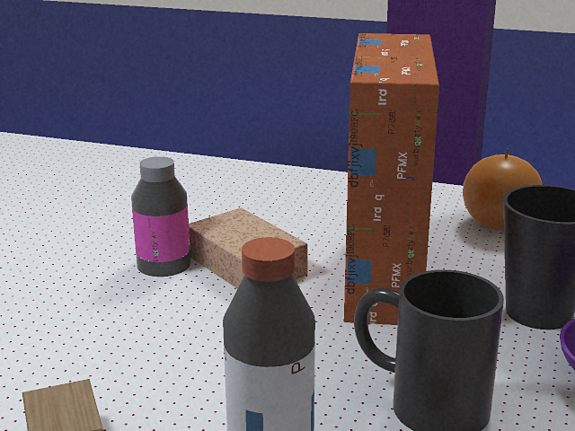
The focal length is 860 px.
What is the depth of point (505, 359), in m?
0.649
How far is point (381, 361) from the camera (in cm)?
60.4
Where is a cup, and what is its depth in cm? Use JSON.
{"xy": [540, 255], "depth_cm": 65.5}
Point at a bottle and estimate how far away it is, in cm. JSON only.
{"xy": [269, 344], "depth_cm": 47.7}
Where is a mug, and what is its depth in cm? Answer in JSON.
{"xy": [439, 348], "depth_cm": 53.7}
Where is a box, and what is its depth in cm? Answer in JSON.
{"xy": [389, 166], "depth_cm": 63.9}
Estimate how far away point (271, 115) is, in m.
3.296
